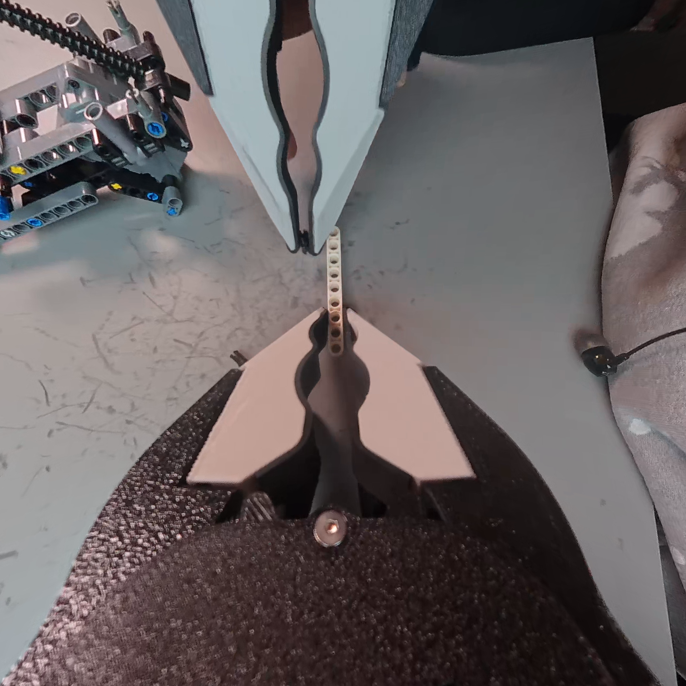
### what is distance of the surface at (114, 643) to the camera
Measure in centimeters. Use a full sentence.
The distance between the lens and the surface at (114, 643) is 3.9 cm.

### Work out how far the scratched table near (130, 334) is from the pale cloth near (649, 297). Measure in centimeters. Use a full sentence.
The Euclidean distance from the scratched table near (130, 334) to the pale cloth near (649, 297) measures 25.3 cm.

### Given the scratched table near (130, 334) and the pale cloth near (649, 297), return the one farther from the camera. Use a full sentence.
Measured from the camera, the farther of the scratched table near (130, 334) and the pale cloth near (649, 297) is the scratched table.

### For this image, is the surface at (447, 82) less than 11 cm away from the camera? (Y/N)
N.

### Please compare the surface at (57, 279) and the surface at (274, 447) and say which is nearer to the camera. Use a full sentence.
Of the surface at (57, 279) and the surface at (274, 447), the one in front from the camera's view is the surface at (274, 447).

